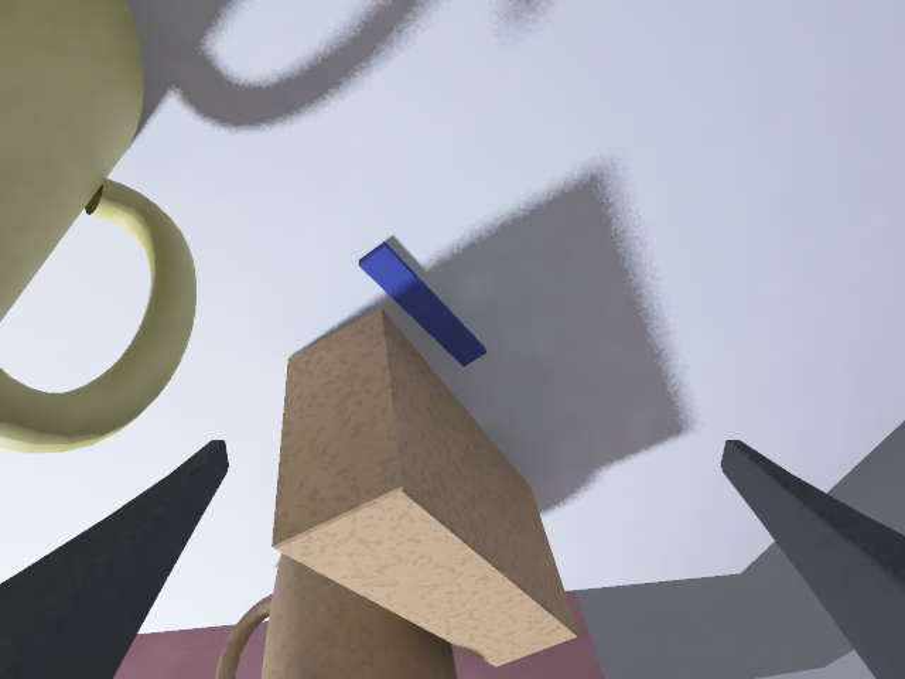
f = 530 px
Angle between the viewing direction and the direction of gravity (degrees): 42°
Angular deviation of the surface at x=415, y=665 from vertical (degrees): 0°
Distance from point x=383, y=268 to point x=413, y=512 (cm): 8.2cm
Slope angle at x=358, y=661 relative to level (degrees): 90°
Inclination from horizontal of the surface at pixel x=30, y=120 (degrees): 90°
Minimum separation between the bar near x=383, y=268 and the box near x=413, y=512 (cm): 0.7cm
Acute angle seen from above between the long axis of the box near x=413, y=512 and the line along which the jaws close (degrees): 61°
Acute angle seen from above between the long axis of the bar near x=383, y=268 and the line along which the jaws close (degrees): 54°
